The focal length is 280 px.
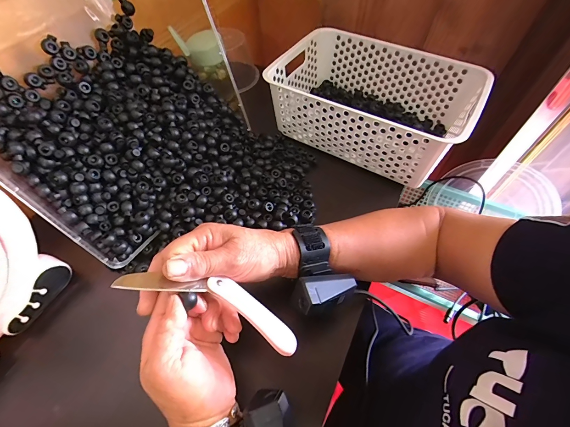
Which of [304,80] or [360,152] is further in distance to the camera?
[304,80]

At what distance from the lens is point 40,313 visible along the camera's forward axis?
13.49 inches

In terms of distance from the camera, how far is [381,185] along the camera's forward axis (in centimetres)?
47.0

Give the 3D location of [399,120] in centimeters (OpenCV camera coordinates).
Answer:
(21.8, -17.8, 54.2)

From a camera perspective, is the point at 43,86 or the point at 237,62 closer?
the point at 43,86

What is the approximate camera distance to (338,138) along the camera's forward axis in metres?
0.447

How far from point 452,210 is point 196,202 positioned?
1.080 feet

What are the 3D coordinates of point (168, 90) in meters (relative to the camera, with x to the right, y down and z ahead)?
(-0.175, -0.184, 0.424)

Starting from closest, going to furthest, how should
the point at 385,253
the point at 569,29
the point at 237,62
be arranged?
the point at 385,253
the point at 569,29
the point at 237,62

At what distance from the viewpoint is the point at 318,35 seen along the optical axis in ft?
1.721

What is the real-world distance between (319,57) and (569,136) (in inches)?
20.73

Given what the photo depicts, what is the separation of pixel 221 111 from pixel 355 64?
290 millimetres

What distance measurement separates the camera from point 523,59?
50.3 centimetres

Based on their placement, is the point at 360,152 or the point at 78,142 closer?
the point at 78,142

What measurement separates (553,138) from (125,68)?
2.589ft

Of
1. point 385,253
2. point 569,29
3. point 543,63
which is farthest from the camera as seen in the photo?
point 543,63

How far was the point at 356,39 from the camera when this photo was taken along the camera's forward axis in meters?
0.521

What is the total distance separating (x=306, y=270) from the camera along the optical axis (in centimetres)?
29.5

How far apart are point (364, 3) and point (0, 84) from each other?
1.972ft

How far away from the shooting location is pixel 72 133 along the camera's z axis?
0.359m

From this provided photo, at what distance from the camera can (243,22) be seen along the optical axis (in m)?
0.816

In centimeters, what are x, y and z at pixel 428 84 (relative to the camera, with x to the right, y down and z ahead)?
(25.4, -22.8, 50.1)

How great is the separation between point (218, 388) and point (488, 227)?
30.6cm
